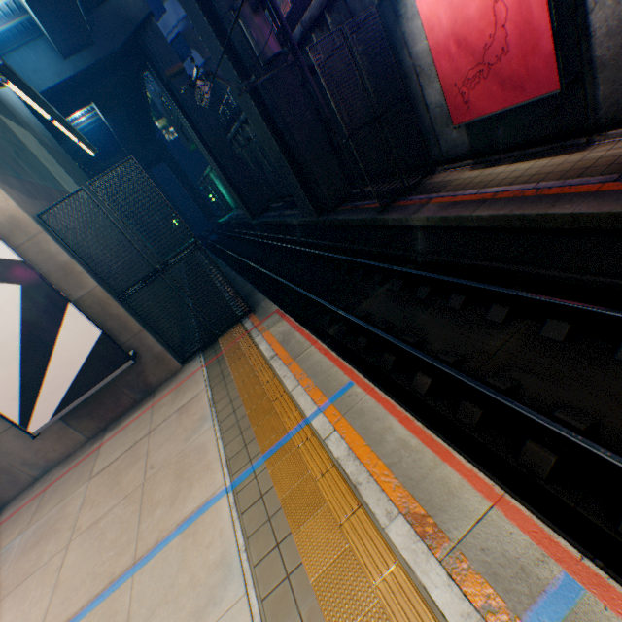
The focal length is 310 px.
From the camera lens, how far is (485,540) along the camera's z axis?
257cm

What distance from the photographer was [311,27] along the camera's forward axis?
10.9 meters

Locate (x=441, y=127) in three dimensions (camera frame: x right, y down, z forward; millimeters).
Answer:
(3973, -5568, 9453)

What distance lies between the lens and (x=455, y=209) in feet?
25.1

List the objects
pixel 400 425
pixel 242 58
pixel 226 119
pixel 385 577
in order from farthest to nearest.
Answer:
pixel 226 119 → pixel 242 58 → pixel 400 425 → pixel 385 577

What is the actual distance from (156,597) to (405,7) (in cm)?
1279

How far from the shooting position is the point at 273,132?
42.4ft

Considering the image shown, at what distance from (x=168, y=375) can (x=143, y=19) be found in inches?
941

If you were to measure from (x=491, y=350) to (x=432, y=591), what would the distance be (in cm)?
400

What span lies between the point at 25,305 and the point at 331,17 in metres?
12.0

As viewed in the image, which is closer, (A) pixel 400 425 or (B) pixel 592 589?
(B) pixel 592 589

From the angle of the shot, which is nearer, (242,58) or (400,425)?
(400,425)

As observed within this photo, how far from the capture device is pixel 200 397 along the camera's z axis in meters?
6.96

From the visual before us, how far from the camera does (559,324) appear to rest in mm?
4984

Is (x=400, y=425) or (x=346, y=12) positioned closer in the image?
(x=400, y=425)

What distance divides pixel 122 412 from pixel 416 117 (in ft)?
40.8

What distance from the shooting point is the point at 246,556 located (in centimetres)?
353

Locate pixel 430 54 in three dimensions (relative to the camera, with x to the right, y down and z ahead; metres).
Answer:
(3.19, -6.87, 8.34)

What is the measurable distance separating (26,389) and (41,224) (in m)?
3.63

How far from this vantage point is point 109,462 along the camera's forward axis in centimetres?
684

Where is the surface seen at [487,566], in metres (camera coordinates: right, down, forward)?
(1.39, 2.00, 2.44)

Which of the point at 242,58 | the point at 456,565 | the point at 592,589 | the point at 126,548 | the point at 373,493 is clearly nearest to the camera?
the point at 592,589

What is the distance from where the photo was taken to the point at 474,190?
7.86 m
